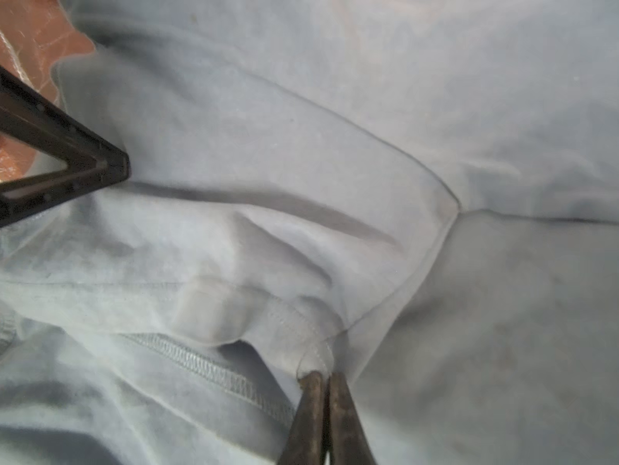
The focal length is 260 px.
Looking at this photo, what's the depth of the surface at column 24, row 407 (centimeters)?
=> 13.1
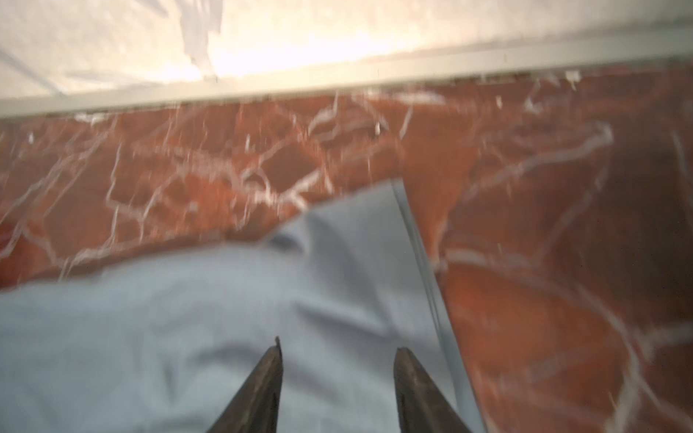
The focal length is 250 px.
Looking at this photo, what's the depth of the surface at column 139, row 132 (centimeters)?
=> 21.9
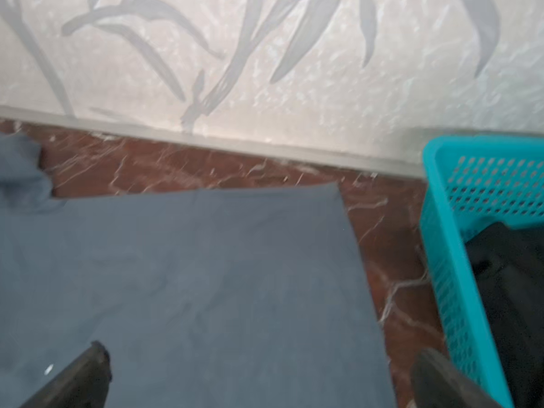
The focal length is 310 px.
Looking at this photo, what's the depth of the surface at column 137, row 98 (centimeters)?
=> 45.4
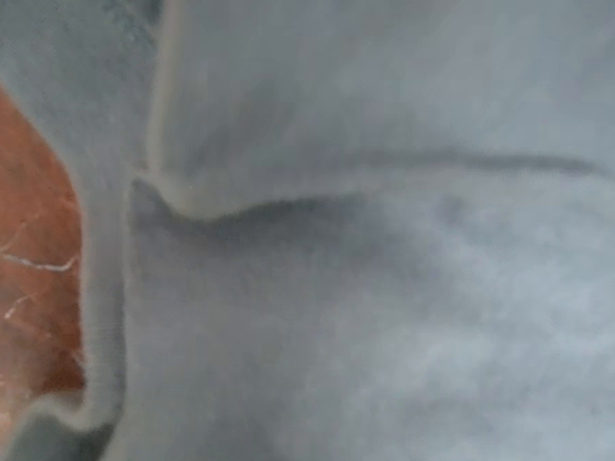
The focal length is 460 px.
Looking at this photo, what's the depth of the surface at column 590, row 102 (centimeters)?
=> 9.2
